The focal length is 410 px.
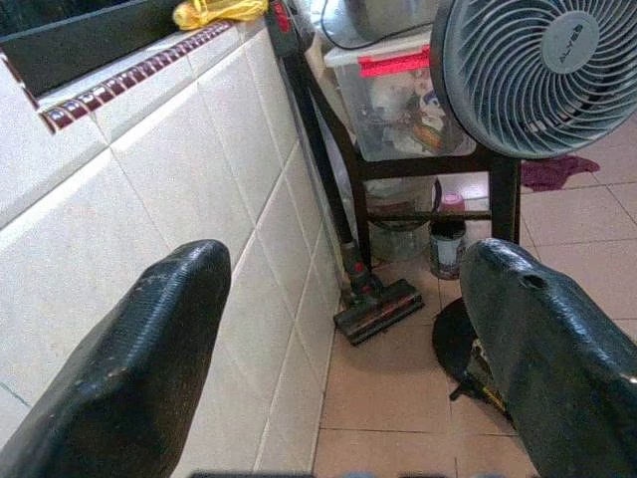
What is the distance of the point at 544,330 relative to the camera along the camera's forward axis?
0.067 m

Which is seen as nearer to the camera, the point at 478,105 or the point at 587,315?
the point at 587,315

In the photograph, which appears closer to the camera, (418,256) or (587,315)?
(587,315)

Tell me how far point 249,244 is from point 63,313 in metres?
0.305

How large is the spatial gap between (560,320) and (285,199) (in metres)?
0.691

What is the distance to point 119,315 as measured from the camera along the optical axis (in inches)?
2.60

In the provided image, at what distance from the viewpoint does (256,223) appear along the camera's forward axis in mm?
613

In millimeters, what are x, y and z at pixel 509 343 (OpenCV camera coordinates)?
(36, 20, 79)

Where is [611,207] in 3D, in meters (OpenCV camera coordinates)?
(0.796, -0.083, 1.127)

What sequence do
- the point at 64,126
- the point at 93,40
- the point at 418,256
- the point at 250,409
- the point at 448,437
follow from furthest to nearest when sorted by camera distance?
the point at 418,256, the point at 448,437, the point at 250,409, the point at 93,40, the point at 64,126

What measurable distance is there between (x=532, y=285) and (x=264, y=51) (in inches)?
28.96

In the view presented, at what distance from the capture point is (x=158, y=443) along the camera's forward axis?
6.6cm

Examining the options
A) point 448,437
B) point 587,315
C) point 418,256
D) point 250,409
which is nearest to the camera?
point 587,315

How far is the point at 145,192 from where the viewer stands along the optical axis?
0.388m

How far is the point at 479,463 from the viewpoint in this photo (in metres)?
0.740

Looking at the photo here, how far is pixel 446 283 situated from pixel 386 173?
346 mm

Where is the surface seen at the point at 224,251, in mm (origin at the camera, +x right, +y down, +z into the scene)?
(-25, 3, 102)

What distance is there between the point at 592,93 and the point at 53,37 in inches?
21.77

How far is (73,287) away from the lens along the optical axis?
0.305 metres

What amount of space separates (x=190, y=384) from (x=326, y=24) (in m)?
0.867

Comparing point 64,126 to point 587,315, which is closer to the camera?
point 587,315

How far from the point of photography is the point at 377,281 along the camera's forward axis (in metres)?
1.040

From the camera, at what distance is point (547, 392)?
67 millimetres
